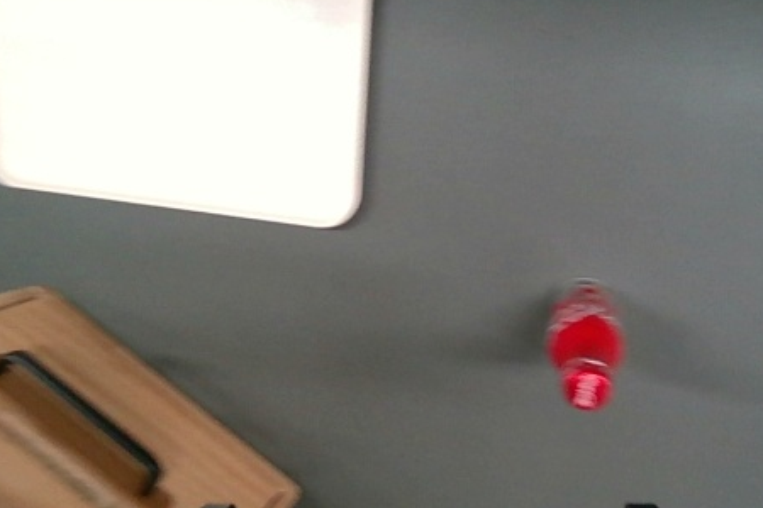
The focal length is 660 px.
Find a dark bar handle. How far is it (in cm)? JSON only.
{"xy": [21, 359], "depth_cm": 54.6}
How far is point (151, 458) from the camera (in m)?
0.55
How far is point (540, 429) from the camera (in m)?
0.62
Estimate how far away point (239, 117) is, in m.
0.59
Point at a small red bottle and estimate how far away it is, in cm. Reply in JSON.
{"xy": [585, 342], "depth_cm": 44.8}
